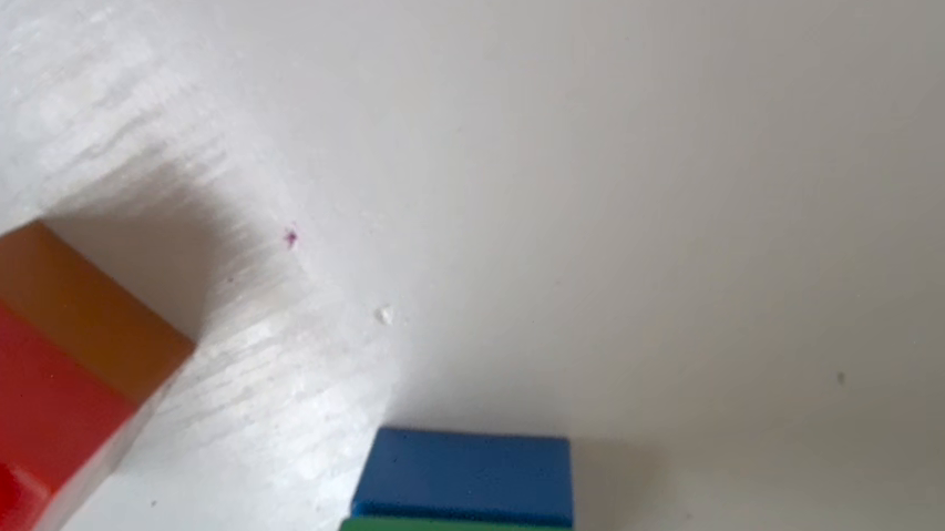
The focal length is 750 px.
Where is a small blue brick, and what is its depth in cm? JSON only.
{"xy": [463, 478], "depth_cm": 10.6}
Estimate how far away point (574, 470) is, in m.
0.116
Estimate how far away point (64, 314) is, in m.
0.103
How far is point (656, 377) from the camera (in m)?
0.110
